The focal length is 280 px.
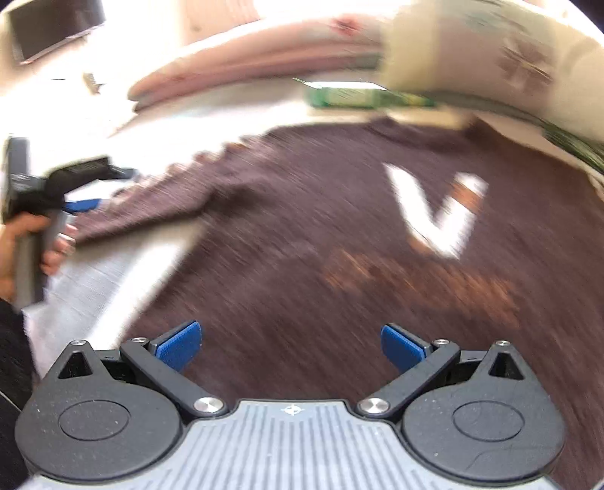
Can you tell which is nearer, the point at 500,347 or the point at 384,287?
the point at 500,347

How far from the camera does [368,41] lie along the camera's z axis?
0.53m

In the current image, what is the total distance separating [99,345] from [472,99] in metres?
0.66

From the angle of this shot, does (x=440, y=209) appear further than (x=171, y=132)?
No

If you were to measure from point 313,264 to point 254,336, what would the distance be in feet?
0.23

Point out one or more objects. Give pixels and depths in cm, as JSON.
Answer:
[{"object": "chest", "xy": [438, 211], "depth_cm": 22.4}]

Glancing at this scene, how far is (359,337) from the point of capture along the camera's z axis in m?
0.17

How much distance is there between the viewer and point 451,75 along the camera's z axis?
1.153 feet

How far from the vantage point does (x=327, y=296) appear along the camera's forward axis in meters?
0.19

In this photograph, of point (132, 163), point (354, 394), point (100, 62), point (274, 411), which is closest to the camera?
point (274, 411)

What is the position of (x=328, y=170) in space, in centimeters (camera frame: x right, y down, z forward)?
(4.0, -9.7, 29.7)

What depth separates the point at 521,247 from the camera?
0.574 ft

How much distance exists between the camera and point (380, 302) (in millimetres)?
181

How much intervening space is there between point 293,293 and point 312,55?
729 mm

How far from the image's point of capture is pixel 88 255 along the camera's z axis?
1.069 ft

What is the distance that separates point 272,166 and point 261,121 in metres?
0.20

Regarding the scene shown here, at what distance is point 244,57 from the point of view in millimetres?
699

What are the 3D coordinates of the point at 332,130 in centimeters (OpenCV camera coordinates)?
(5.5, -17.7, 35.7)
